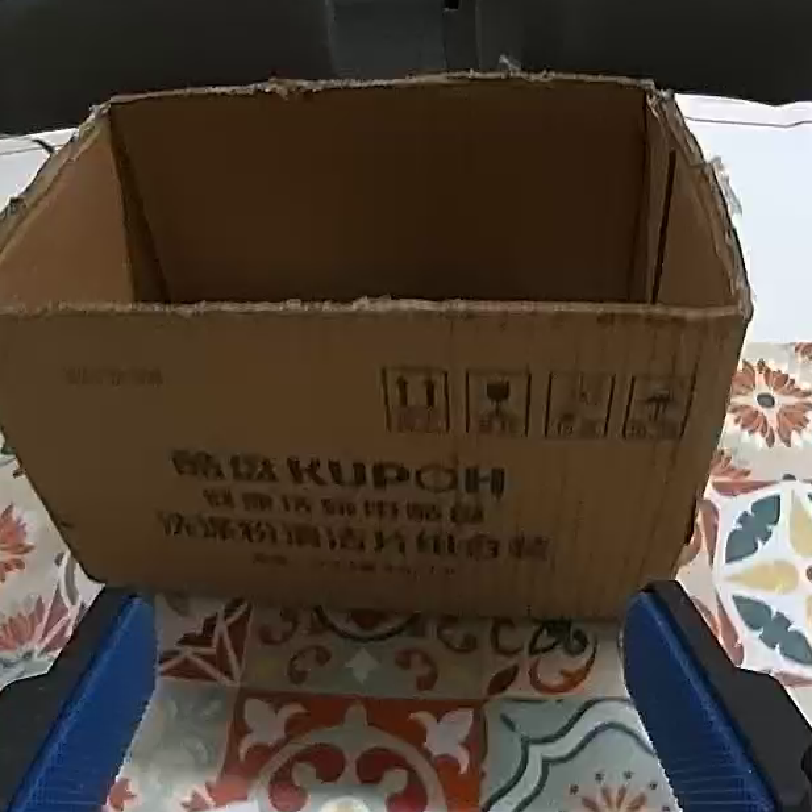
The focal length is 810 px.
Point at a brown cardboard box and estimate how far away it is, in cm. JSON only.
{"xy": [413, 342], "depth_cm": 19.8}
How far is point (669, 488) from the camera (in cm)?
22.7
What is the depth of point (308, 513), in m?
0.26
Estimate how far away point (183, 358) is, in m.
0.21
